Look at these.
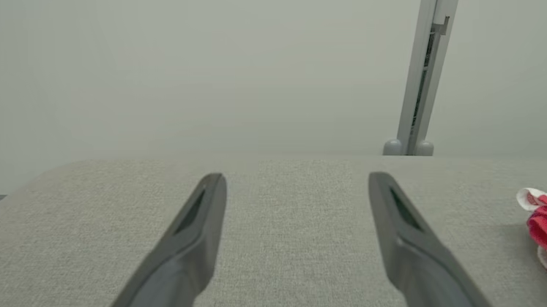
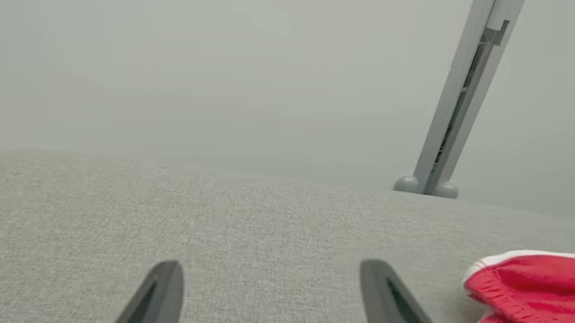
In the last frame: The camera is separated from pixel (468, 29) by 703 millimeters.
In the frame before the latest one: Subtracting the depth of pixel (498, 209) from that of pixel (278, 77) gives 418 millimeters.
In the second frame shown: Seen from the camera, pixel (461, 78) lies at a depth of 736 millimeters.
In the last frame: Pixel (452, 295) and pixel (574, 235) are 199 millimeters apart.
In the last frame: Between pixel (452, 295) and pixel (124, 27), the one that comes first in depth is pixel (452, 295).
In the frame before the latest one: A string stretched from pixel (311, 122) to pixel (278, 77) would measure 122 millimeters.
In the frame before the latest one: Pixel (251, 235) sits 304 millimeters from the camera.
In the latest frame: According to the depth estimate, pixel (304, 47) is 718 millimeters from the camera.
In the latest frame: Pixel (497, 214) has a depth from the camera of 433 millimeters.
